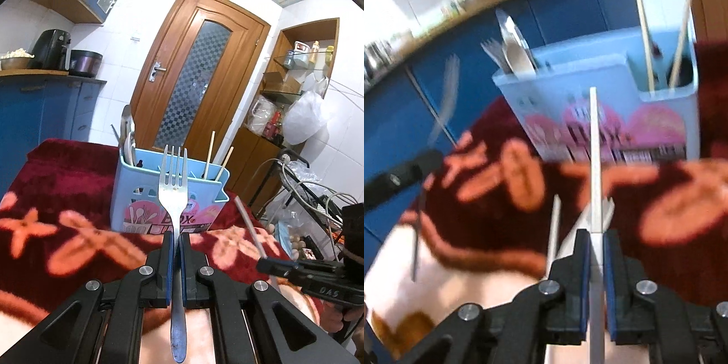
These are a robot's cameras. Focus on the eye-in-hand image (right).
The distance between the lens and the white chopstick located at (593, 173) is 130 mm.
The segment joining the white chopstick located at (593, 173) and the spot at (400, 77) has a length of 684 mm.
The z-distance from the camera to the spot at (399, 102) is 610 mm.
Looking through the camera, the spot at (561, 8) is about 846 mm away.
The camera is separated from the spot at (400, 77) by 589 mm.
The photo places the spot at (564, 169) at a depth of 278 mm.
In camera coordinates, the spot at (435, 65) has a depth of 643 mm.
